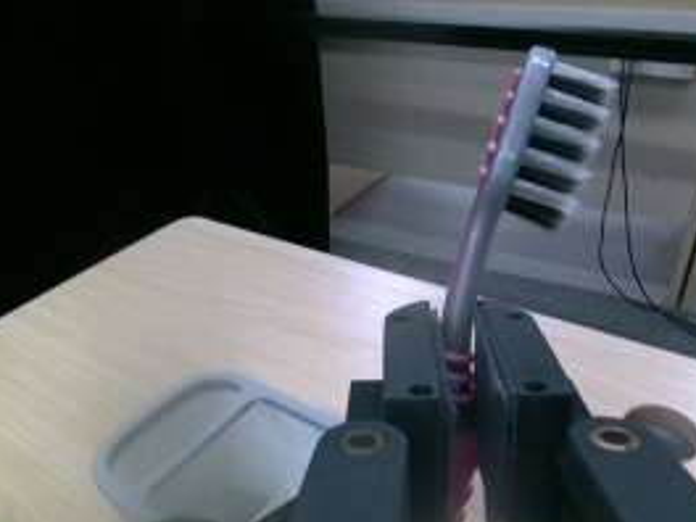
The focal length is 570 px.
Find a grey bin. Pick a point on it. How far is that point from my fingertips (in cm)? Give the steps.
Where the fingertips would meet: pixel (447, 359), depth ≈ 11.2 cm
Grey bin: pixel (199, 449), depth ≈ 24.5 cm
Ahead = object depth - fingertip depth = 24.5 - 11.2 = 13.3 cm
Right of the fingertips ≈ -9.6 cm
Down from the fingertips ≈ 4.9 cm
Total distance = sqrt(ahead^2 + right^2 + down^2) = sqrt(13.3^2 + (-9.6)^2 + 4.9^2) = 17.1 cm
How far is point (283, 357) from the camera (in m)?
0.46
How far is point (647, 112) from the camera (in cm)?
133.5
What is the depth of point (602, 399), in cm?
40.4
